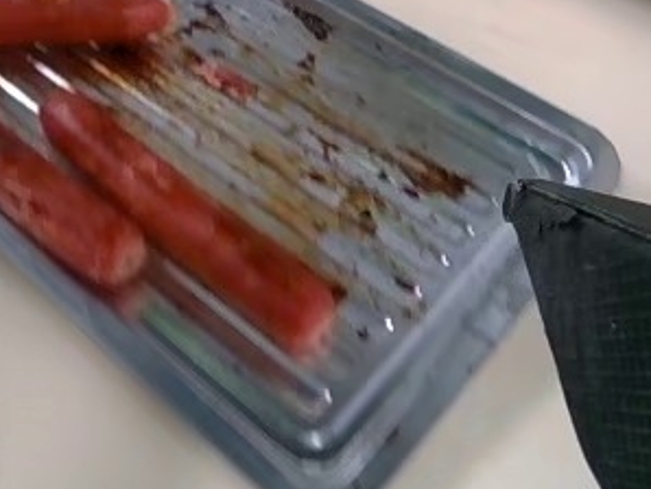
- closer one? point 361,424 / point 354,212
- point 361,424
